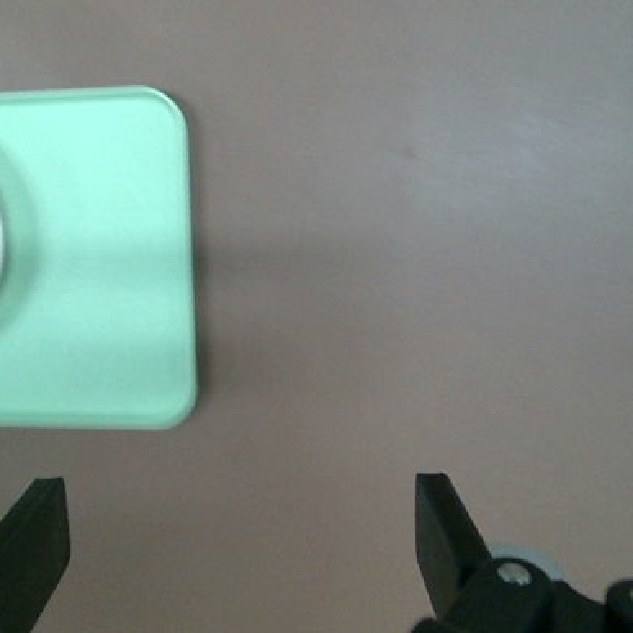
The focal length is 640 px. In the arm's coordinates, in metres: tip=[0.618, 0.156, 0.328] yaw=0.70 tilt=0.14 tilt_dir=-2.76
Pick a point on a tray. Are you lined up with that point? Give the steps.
Tray: pixel (85, 339)
Going straight down, the gripper lands at: (323, 305)
Gap right in the picture ≈ -0.191 m
Gap up in the picture ≈ -0.027 m
Picture right, in the arm's axes = (cos(yaw), sin(yaw)) = (cos(0.70), sin(0.70)) = (0.765, 0.644)
Picture up, in the arm's axes = (-sin(yaw), cos(yaw)) = (-0.644, 0.765)
Move = gap right × picture right + gap up × picture up = -0.191 × (0.765, 0.644) + (-0.027) × (-0.644, 0.765) = (-0.129, -0.144) m
Target = tip + move = (0.618, 0.156) + (-0.129, -0.144) = (0.489, 0.012) m
Distance to move = √((-0.129)² + (-0.144)²) = 0.193 m
Lined up (within 0.02 m)? 0.193 ≥ 0.02, so no
